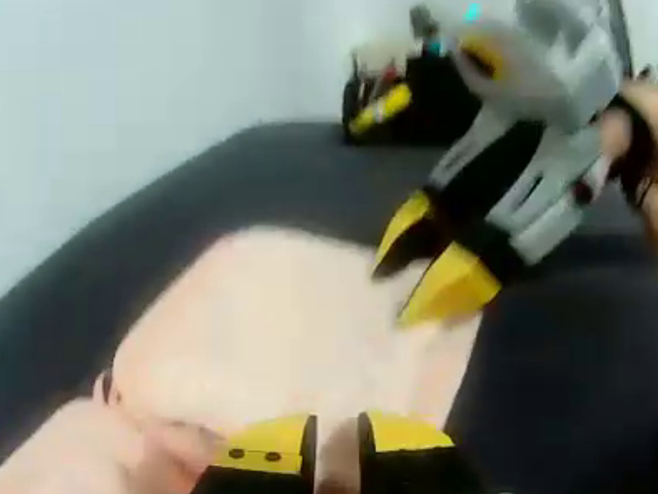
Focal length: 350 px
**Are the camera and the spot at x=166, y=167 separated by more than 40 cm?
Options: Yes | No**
Yes

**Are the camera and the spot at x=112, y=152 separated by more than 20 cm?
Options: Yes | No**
Yes

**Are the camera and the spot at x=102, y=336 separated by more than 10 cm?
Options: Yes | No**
Yes

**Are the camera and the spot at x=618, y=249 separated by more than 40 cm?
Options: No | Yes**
No

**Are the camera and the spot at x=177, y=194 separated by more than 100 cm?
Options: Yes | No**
No

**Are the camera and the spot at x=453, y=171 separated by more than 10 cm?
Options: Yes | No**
Yes

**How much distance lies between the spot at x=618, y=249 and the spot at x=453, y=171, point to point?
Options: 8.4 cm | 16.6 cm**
16.6 cm

